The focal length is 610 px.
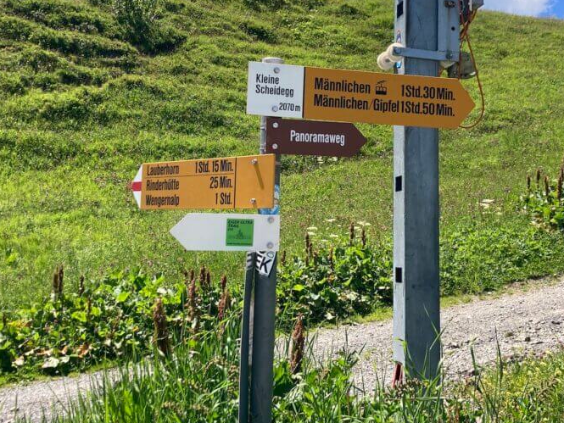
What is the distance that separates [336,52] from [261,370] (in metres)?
24.8

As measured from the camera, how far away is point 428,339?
4.17 m

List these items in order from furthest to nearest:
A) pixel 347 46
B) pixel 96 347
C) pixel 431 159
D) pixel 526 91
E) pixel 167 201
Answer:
1. pixel 347 46
2. pixel 526 91
3. pixel 96 347
4. pixel 431 159
5. pixel 167 201

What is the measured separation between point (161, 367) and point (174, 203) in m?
0.92

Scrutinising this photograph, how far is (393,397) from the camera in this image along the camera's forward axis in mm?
3018

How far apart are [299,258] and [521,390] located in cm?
456

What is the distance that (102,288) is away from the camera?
23.5 ft

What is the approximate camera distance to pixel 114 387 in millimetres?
3514

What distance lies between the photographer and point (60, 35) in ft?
73.8

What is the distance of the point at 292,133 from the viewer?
2.86 meters

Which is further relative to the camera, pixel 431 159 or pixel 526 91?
pixel 526 91

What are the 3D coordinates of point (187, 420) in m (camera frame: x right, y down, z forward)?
(-0.46, 1.02, 3.11)

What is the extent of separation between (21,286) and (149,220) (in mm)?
4087

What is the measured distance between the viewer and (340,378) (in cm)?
326

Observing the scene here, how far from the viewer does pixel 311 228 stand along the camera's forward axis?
10254 mm

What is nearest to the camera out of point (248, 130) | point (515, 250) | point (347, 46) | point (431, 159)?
point (431, 159)

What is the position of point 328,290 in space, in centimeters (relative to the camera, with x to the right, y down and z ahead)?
(58, 95, 756)

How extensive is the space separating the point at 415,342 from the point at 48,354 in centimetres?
399

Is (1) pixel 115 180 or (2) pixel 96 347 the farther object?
(1) pixel 115 180

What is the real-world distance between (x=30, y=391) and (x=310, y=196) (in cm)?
871

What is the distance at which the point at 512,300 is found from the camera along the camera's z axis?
7.34m

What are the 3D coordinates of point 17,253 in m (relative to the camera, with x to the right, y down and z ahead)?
(-4.12, 0.65, 9.79)

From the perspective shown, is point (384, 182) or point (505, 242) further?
point (384, 182)
